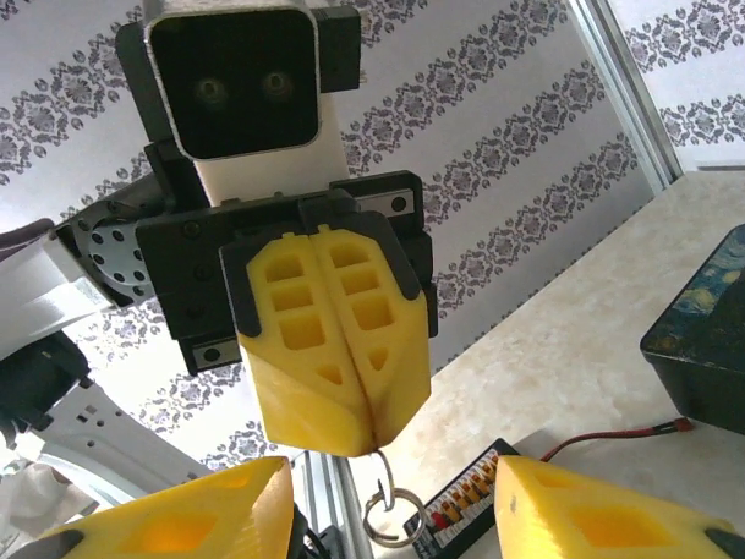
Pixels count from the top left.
Input: Does aligning the hand with the dark box seen at x=713, y=347 involve moving right?
(a) No
(b) Yes
Output: b
Input: In this picture, how far from the camera is the dark box seen at x=713, y=347?
(a) 14.4 in
(b) 29.1 in
Output: a
